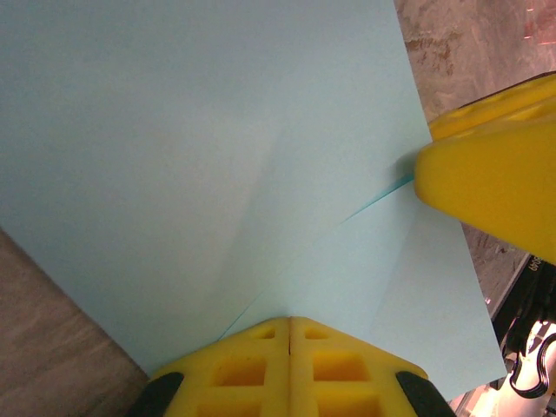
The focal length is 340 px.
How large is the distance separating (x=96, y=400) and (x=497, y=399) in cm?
35.8

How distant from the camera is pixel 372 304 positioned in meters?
0.11

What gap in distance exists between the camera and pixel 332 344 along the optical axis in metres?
0.07

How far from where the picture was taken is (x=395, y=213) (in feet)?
0.34

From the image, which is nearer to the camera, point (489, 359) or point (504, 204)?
point (504, 204)

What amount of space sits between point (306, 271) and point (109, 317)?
4.8 centimetres

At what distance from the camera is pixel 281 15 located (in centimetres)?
6.8

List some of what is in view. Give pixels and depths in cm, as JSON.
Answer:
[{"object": "paper", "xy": [216, 130], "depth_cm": 6.6}]

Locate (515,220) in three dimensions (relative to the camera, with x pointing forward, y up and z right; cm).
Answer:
(7.5, -0.2, 5.2)

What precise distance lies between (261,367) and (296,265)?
0.03 m

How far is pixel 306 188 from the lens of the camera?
8.4 centimetres

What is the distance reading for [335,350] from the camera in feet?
0.23

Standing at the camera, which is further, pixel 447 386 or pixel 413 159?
pixel 447 386

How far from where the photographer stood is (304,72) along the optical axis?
0.08m

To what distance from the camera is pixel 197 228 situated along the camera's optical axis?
6.8 centimetres

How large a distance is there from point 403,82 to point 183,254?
0.08 m

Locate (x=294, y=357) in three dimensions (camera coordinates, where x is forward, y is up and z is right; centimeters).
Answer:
(6.8, -3.0, 0.2)

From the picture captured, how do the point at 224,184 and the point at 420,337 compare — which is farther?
the point at 420,337
